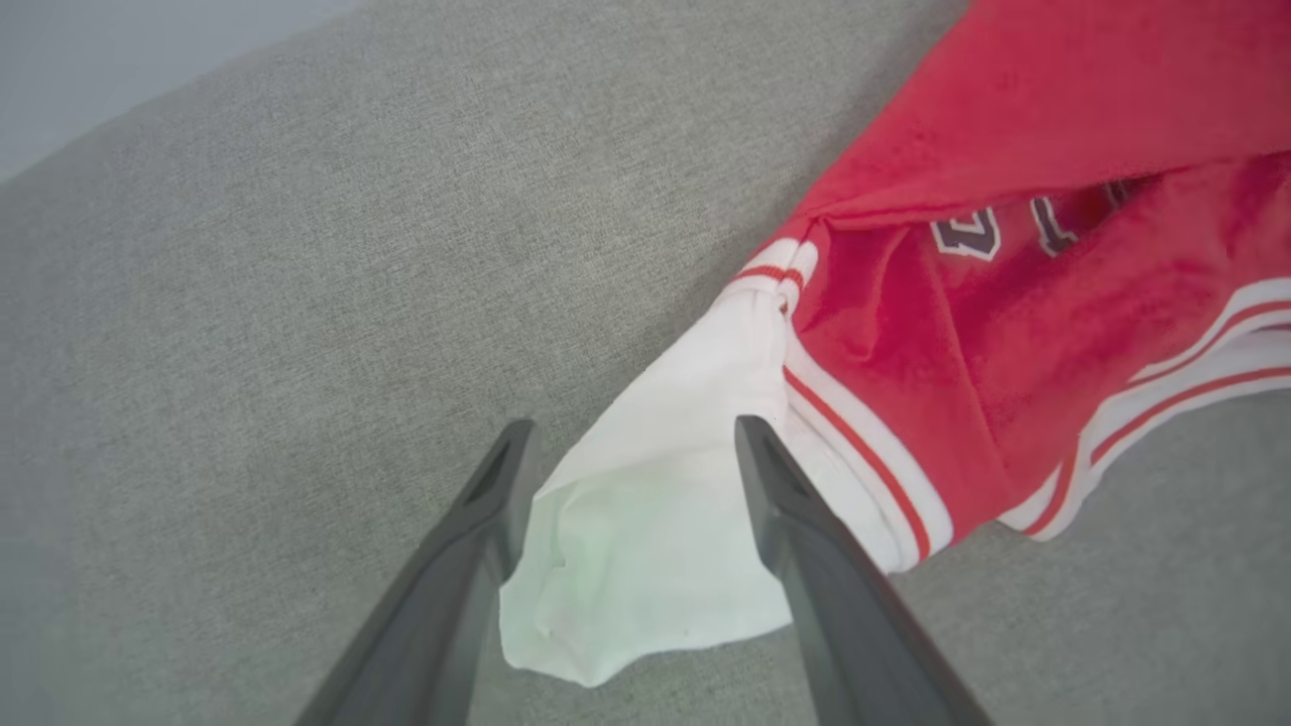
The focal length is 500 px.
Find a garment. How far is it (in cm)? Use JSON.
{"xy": [1011, 293], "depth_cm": 16.9}
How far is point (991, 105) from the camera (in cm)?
16.8
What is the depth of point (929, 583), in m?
0.167
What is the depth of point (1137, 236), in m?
0.163
